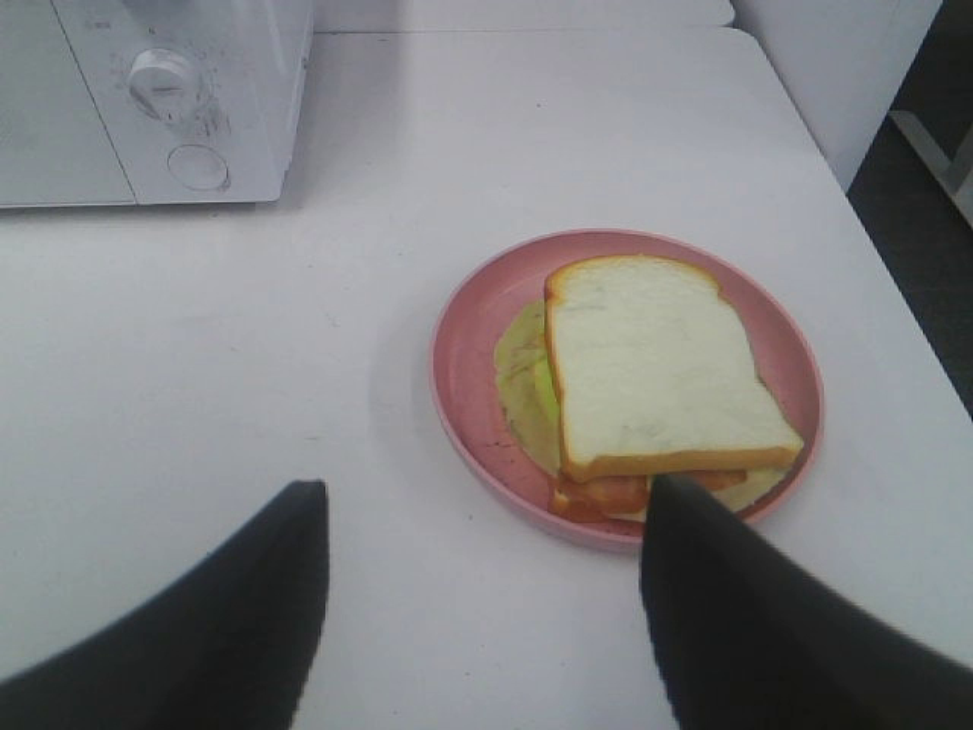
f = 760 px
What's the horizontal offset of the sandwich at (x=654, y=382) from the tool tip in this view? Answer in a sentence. To be in line with the sandwich at (x=654, y=382), the fingertips should slide 8.7 cm to the right.
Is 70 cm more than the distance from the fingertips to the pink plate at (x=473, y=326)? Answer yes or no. yes
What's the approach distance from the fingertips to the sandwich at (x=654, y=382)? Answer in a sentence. Counting only the direction the gripper points, the sandwich at (x=654, y=382) is ahead of the jaw tips by 23.5 cm.
